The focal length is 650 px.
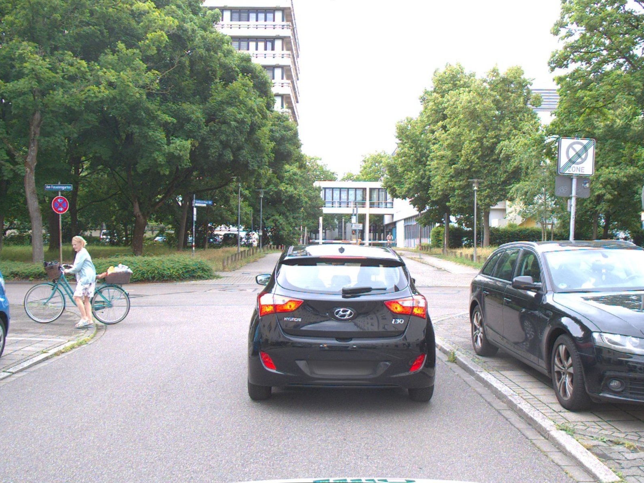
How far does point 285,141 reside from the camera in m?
35.5

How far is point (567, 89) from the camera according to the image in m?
25.5

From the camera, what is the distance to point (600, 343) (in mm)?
5277

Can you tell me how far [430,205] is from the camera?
51.5 m

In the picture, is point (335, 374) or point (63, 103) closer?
point (335, 374)

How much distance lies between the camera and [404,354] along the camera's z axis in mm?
5654

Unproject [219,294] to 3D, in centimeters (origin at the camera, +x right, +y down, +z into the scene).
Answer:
(-285, 141, 1817)

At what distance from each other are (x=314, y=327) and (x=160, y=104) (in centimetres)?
2444

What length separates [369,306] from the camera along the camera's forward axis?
5.66 m

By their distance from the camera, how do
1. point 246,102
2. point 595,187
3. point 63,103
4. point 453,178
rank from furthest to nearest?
point 453,178
point 595,187
point 246,102
point 63,103

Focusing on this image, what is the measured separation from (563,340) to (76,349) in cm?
693

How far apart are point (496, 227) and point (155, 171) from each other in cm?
3466

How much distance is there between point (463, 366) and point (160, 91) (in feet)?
75.9

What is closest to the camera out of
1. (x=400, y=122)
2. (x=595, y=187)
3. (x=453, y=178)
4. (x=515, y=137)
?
(x=515, y=137)

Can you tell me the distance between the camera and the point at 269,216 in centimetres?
5657

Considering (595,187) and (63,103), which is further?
(595,187)

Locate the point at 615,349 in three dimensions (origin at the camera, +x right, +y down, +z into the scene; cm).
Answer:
(239, 84, 527)

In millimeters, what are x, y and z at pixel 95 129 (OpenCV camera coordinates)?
(-9970, -4724, 28786)

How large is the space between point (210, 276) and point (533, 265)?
750 inches

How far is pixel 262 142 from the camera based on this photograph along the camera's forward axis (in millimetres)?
29637

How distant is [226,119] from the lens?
28.0 meters

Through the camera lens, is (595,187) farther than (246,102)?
Yes

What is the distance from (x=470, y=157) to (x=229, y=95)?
18.6m
